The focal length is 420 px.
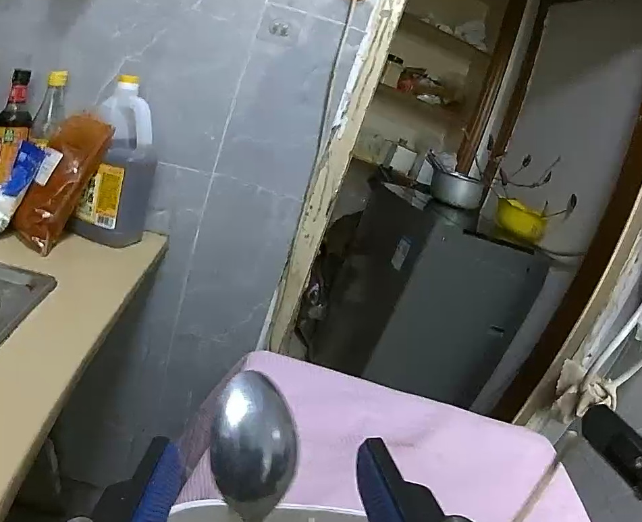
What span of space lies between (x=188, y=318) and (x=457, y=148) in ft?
5.462

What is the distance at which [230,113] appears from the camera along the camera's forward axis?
0.601 meters

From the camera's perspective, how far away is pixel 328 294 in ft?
5.666

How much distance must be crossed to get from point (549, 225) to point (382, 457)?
4.773 ft

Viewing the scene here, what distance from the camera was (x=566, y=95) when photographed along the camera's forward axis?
4.354 ft

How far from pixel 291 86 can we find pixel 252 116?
75mm

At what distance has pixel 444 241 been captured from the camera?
109.8 centimetres

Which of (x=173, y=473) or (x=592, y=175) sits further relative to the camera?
(x=592, y=175)

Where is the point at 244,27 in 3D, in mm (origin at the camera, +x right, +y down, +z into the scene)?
(-100, -361, 554)

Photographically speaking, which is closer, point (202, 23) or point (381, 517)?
point (381, 517)

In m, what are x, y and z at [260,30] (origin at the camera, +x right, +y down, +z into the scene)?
(-0.078, -0.354, 0.559)

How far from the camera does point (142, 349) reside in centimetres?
72.6

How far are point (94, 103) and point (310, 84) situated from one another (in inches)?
13.32

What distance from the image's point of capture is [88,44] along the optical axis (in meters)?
0.523

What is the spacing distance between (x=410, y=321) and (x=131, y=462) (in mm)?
849

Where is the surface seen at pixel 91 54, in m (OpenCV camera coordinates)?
(-0.341, -0.349, 0.530)

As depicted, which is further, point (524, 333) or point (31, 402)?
point (524, 333)

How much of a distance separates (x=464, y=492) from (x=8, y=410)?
0.423m

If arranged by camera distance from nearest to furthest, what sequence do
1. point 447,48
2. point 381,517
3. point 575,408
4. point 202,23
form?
point 381,517 → point 202,23 → point 575,408 → point 447,48

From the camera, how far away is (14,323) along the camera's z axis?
326 millimetres

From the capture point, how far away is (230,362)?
759 mm

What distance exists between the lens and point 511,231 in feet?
4.206

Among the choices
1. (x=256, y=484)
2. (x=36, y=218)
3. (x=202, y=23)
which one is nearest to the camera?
(x=256, y=484)
